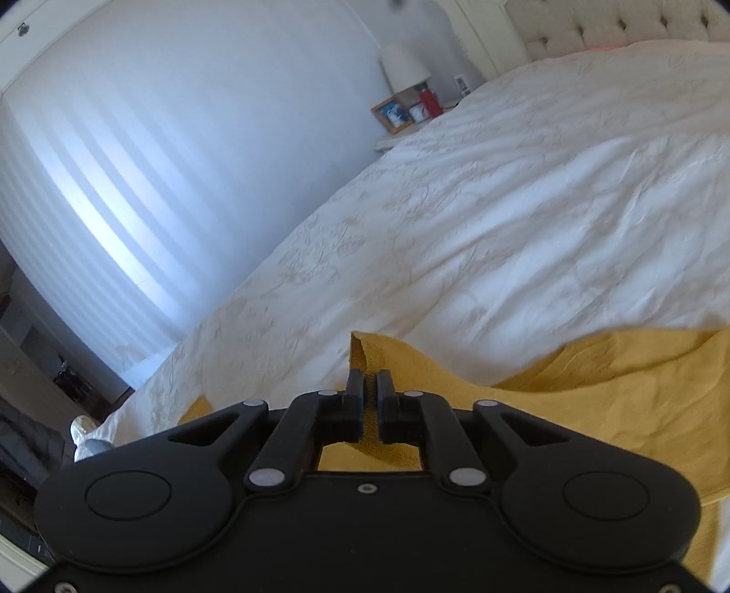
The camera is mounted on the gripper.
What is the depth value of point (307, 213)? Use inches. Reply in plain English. Point (307, 213) has a depth from the camera of 58.4 inches.
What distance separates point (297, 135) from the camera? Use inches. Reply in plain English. In camera coordinates, point (297, 135) has a depth of 54.0 inches.
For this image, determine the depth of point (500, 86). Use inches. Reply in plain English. Along the camera's viewing axis, point (500, 86) is 32.0 inches out.
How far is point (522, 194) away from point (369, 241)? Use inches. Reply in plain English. Straight-line distance, point (522, 194) to point (369, 241): 10.8 inches.
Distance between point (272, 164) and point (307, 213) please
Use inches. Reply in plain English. Point (272, 164) and point (307, 213) sit about 10.9 inches from each other.
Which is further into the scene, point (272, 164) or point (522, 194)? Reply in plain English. In this photo, of point (272, 164) and point (522, 194), the more distant one is point (272, 164).
